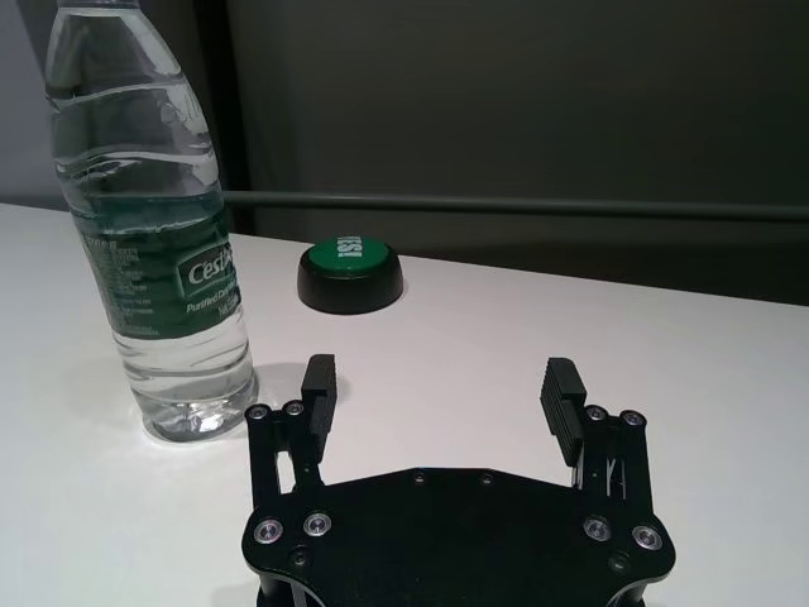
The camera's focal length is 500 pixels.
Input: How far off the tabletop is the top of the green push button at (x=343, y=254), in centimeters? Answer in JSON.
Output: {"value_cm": 4.2}
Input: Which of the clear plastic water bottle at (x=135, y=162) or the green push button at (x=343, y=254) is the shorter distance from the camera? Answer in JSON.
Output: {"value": "clear plastic water bottle"}
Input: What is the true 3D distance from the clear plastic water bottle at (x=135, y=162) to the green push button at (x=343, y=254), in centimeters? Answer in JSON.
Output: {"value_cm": 20.0}
